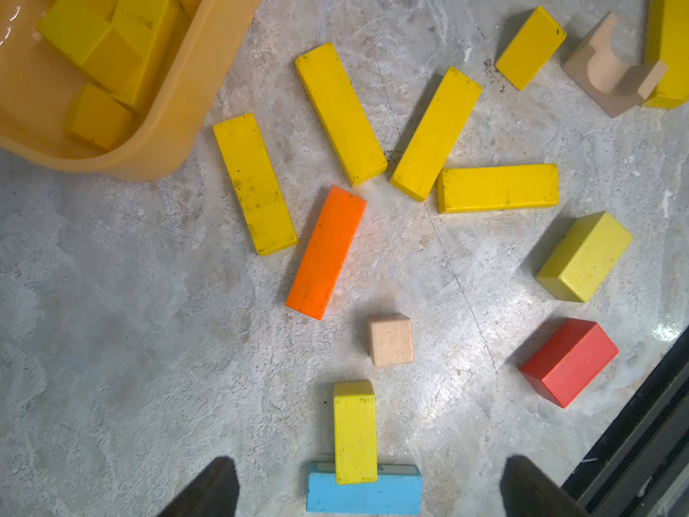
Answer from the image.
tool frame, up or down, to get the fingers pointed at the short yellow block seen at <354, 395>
down

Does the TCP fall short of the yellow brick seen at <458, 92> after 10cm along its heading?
yes

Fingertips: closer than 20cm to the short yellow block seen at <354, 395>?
yes

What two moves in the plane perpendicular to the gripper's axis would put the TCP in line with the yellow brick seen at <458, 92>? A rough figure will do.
right: 0.07m, then up: 0.10m

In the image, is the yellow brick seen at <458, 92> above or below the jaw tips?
above

